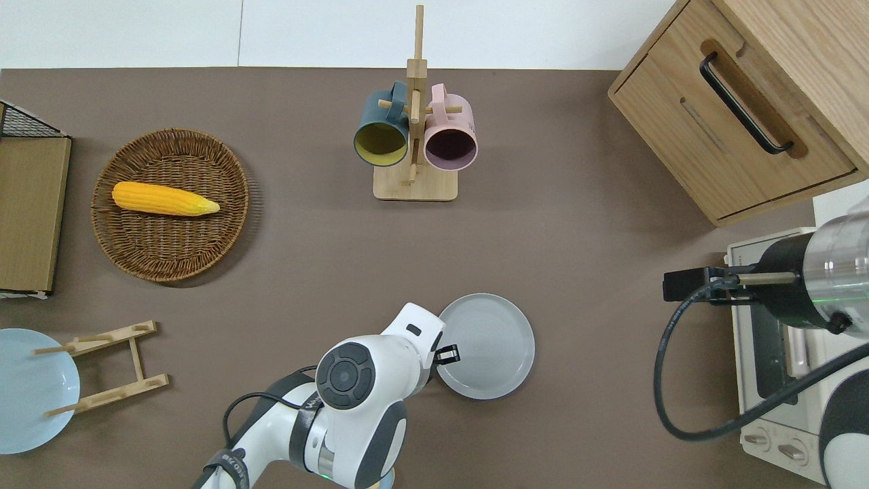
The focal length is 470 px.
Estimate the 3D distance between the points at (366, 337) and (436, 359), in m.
0.19
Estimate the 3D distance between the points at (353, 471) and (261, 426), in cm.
11.9
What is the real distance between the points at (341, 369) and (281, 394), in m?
0.11
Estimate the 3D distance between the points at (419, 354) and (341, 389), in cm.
14.8
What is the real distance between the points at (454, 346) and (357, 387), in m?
0.27
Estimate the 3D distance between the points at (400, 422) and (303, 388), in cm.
12.9
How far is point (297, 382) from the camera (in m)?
0.59
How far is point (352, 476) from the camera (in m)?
0.52
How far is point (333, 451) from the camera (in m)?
0.52
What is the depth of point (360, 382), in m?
0.50
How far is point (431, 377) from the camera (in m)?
0.70
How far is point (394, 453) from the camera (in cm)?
56.2
